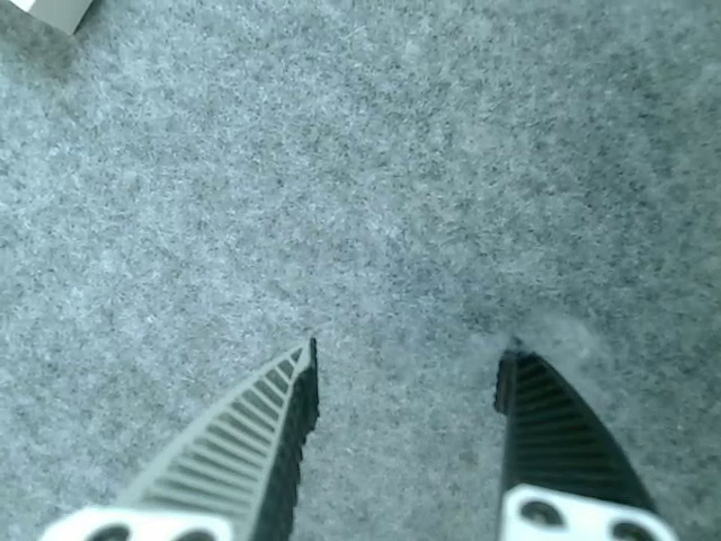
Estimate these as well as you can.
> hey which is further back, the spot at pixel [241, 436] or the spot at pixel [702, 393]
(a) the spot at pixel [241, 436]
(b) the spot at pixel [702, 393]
(b)
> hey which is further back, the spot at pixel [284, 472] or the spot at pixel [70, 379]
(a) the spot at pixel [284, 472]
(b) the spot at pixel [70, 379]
(b)
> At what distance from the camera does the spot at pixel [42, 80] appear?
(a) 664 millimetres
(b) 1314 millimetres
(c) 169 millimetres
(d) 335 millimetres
(c)
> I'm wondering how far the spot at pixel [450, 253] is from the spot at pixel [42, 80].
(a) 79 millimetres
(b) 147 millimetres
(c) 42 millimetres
(b)
